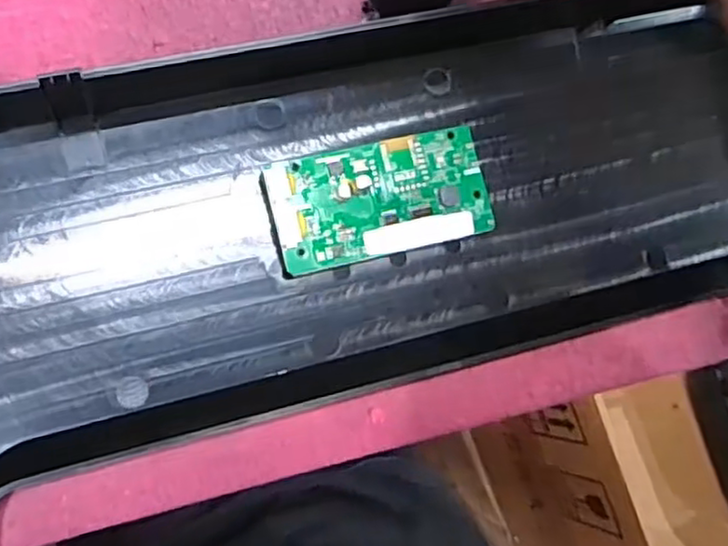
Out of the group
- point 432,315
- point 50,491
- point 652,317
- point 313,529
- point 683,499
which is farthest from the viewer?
point 683,499

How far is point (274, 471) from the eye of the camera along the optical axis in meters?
0.28

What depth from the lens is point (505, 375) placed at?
0.31 m

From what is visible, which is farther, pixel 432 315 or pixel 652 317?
pixel 652 317

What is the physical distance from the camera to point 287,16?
0.30 meters

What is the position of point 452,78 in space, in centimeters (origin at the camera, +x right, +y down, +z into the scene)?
(3.9, -8.9, 31.4)

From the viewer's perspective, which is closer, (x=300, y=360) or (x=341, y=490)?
(x=300, y=360)

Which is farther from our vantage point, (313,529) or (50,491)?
(313,529)

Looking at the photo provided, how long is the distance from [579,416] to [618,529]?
10.5cm

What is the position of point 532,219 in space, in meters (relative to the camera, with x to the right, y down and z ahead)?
(0.074, -0.025, 0.319)

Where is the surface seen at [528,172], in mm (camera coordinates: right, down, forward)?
(72, -46, 320)

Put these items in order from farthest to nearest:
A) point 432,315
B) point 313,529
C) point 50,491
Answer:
1. point 313,529
2. point 432,315
3. point 50,491

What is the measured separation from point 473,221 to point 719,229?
126 millimetres

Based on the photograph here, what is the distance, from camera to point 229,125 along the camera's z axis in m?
0.28

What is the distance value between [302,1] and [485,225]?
0.13 m

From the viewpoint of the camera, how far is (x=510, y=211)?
31.5 cm

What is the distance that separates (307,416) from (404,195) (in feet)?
0.34

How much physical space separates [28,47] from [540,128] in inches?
9.07

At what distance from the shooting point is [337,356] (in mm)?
286

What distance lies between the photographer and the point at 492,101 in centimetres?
31.8

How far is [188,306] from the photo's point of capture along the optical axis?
0.27m

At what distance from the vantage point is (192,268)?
272 mm

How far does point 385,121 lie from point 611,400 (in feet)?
1.32
